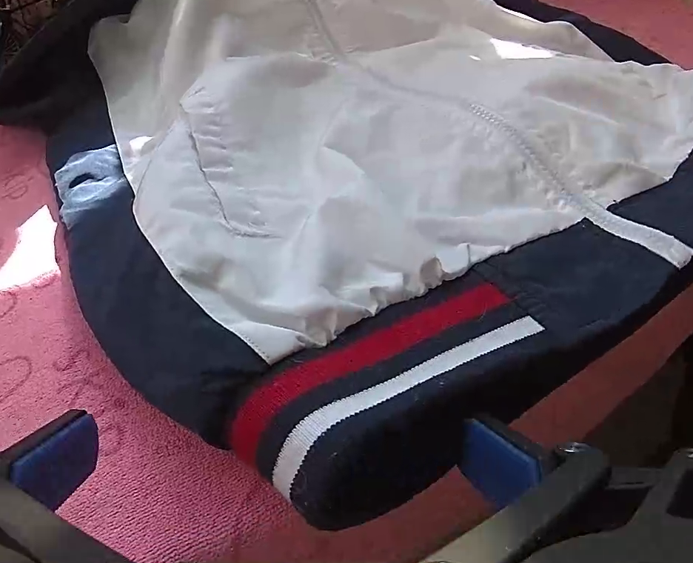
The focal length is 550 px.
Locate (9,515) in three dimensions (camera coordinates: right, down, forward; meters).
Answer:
(-0.049, 0.035, 0.066)

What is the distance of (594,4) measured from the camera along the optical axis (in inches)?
22.74

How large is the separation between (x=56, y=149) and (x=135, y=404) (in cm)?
21.9

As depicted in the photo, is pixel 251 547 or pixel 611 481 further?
pixel 251 547

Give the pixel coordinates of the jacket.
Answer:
(357, 158)

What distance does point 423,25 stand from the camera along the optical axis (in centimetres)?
39.2

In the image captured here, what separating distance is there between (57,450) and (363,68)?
303mm

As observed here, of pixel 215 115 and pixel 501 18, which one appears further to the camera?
pixel 501 18

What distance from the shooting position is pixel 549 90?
0.275 meters

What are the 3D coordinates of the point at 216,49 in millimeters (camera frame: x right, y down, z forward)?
(-85, -159, 347)

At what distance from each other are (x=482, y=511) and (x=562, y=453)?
64 mm

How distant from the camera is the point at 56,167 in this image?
0.979 ft

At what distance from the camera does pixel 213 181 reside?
0.218 m

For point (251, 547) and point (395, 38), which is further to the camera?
point (395, 38)

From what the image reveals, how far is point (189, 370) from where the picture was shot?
0.503 feet

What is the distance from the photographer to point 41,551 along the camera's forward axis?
2.35 inches

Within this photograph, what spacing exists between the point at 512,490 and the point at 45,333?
194 millimetres

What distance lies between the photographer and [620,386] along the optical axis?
0.185m
